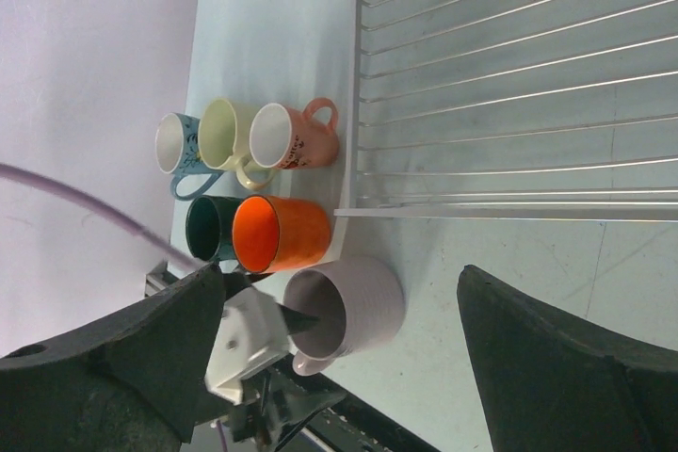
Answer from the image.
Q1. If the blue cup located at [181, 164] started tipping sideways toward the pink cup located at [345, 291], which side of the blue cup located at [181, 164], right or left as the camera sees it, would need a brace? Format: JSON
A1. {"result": "right"}

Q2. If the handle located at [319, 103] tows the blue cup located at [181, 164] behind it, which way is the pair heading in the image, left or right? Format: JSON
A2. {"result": "right"}

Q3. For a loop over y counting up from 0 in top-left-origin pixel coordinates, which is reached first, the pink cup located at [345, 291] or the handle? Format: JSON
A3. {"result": "the handle"}

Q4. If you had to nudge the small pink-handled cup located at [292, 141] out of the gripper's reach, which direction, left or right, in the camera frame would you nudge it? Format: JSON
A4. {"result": "left"}

